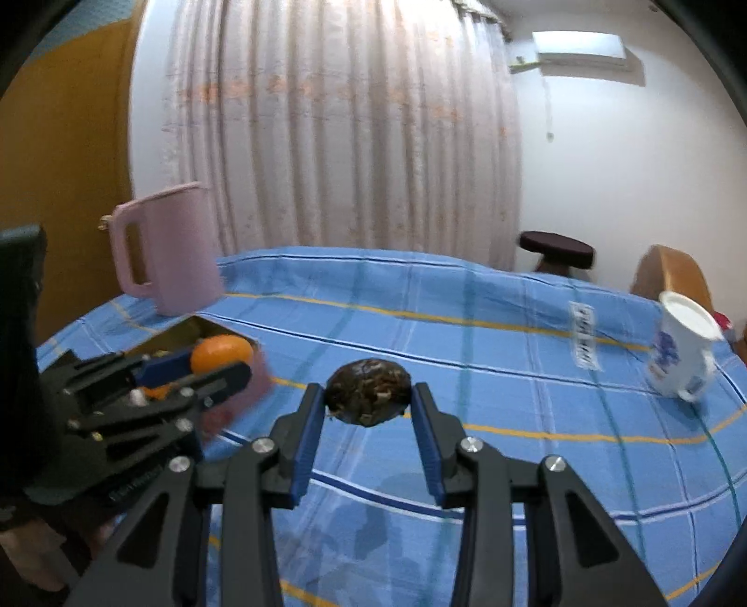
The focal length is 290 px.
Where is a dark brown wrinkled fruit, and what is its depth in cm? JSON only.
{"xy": [367, 397], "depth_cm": 11.1}
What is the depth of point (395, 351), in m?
0.30
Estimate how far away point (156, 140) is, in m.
0.66
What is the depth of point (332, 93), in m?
0.98
